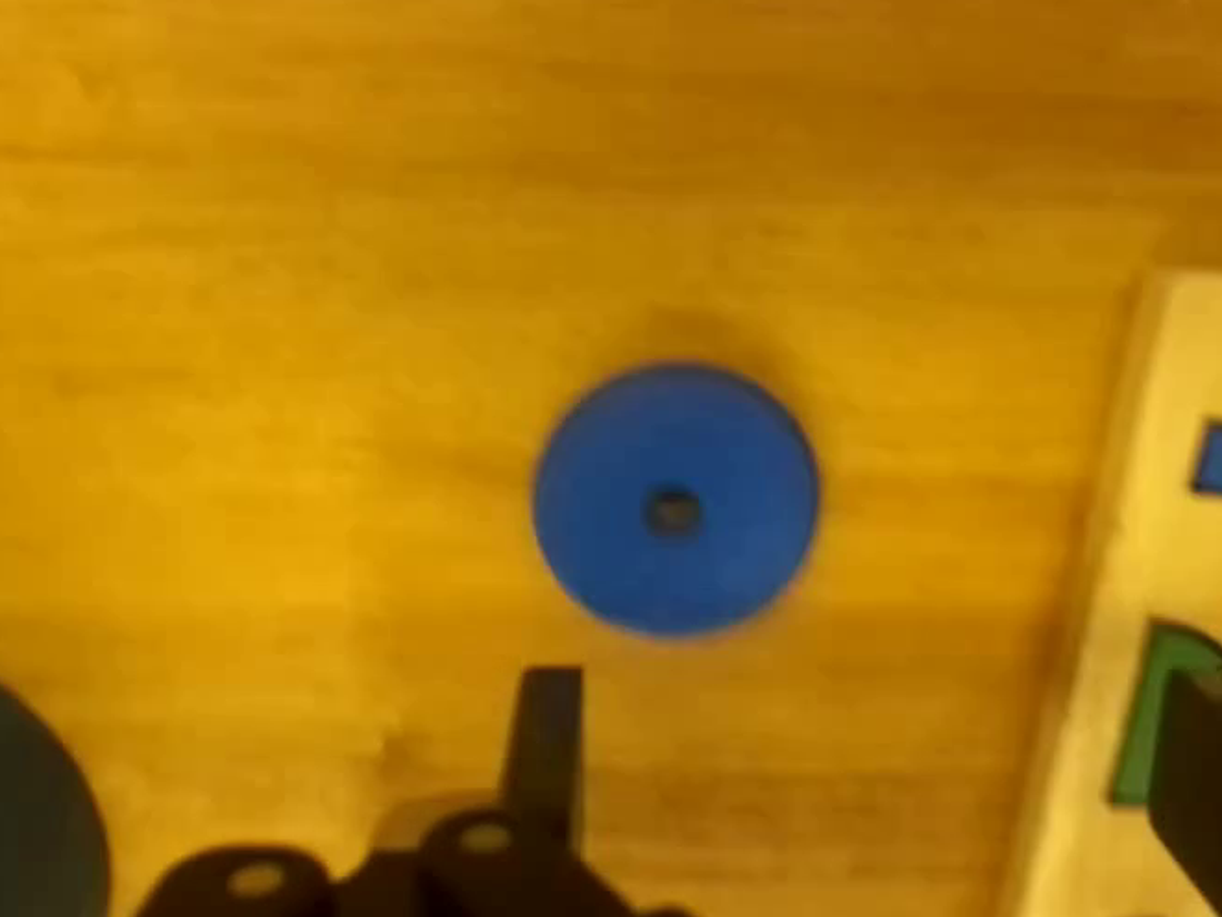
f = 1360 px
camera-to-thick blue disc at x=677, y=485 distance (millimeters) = 182
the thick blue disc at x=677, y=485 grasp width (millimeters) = 38
